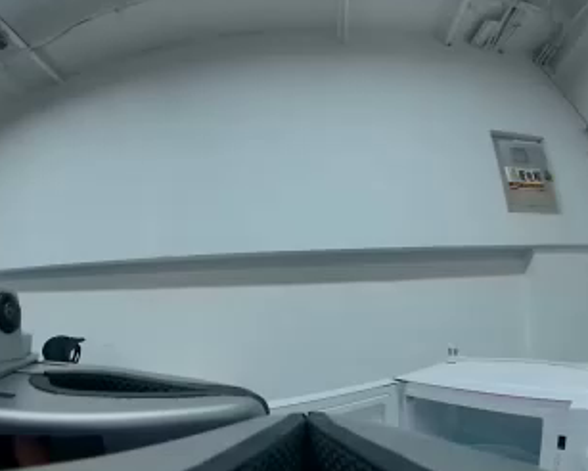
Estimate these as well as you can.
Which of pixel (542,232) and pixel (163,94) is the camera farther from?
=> Looks like pixel (163,94).
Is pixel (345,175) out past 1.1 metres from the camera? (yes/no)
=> Yes.
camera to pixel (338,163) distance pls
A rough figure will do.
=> About 1.6 metres.
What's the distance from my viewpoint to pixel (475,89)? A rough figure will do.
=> Its depth is about 1.7 metres.
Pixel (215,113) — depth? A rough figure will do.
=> Depth: 1.7 metres.
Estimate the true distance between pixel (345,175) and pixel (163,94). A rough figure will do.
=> Somewhere around 1.3 metres.
